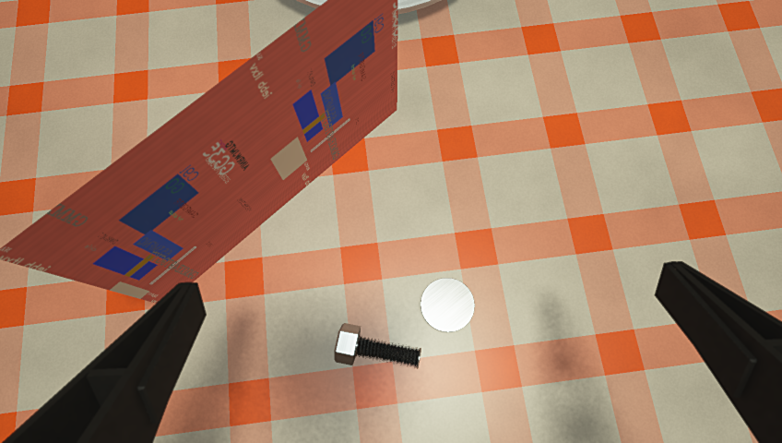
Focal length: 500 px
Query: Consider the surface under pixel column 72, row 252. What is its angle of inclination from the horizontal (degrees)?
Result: 90
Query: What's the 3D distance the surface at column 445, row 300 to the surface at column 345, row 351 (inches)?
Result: 1.7
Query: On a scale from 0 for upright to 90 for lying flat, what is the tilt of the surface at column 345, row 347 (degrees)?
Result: 90
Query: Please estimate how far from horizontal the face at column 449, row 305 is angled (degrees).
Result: 0
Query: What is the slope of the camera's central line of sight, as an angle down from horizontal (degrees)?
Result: 73
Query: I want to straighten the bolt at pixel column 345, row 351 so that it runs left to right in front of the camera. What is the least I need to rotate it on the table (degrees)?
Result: 11
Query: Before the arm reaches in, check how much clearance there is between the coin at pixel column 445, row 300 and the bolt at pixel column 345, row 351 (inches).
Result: 0.4
